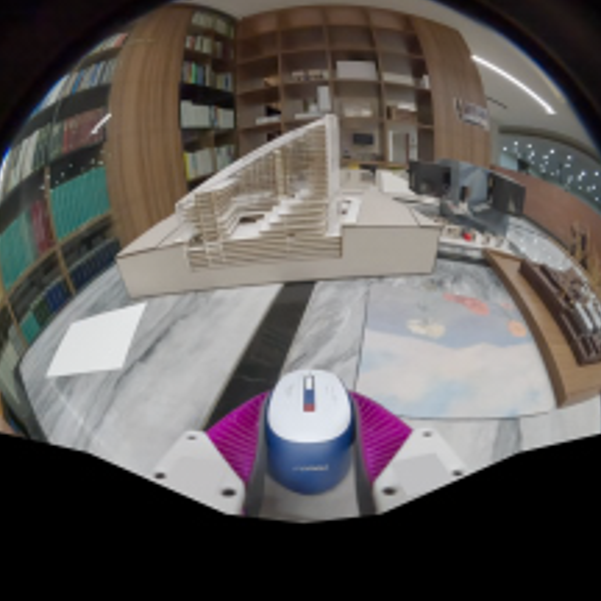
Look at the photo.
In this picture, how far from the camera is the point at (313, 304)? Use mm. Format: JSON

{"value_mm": 334}

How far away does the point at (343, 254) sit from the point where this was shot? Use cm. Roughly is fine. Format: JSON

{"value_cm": 36}

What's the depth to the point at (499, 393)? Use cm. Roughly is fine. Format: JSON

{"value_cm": 18}

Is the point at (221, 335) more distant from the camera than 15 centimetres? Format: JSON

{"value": true}

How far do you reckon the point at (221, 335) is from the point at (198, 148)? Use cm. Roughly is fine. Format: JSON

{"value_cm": 264}

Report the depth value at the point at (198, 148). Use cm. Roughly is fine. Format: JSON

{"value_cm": 207}

